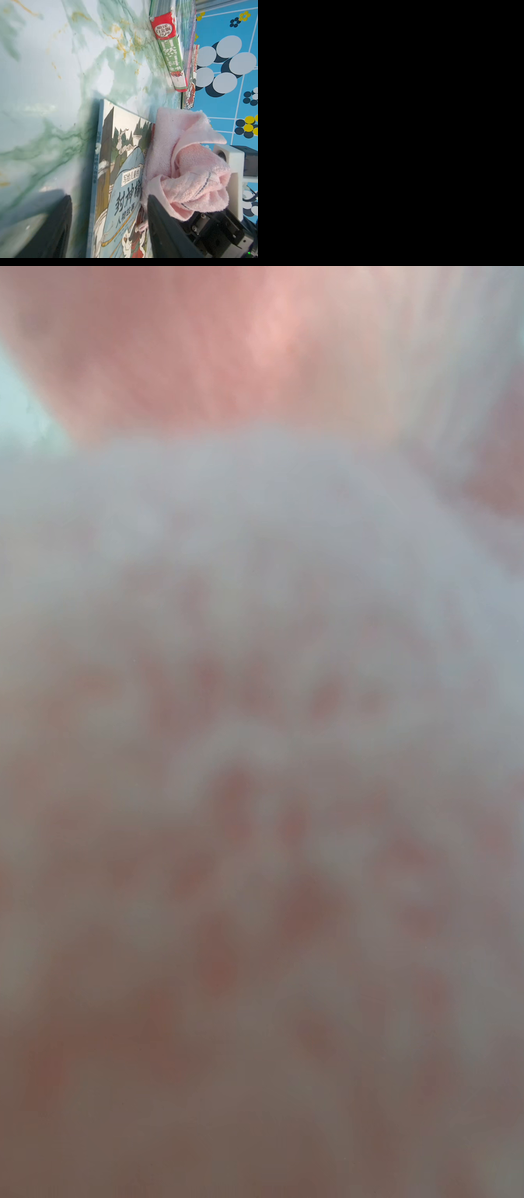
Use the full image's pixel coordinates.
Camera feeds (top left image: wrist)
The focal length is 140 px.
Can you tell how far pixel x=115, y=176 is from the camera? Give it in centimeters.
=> 13.6
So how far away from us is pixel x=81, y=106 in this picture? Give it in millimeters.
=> 95
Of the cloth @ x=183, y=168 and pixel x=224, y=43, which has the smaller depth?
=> cloth @ x=183, y=168
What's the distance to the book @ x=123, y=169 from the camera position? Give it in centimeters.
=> 15.2
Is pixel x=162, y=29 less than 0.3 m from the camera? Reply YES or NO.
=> YES.
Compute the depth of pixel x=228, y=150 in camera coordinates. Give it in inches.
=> 8.4
